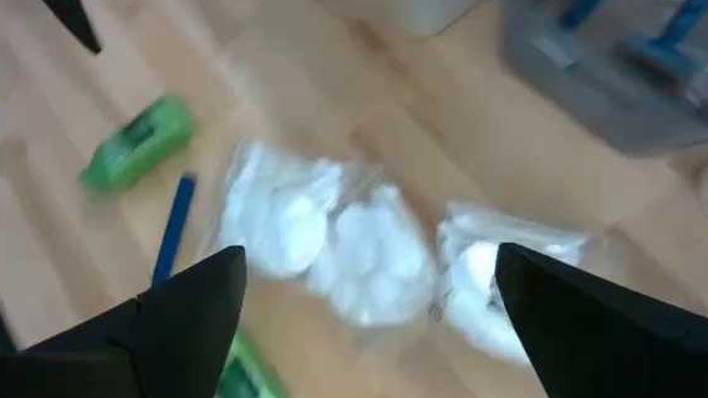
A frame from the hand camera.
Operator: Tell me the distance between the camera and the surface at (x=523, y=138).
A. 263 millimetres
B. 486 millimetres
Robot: A. 263 millimetres
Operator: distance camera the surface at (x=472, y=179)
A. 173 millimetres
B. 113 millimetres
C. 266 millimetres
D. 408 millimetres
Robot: C. 266 millimetres
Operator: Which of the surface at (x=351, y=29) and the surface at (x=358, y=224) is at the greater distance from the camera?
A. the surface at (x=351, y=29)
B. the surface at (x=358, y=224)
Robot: A. the surface at (x=351, y=29)
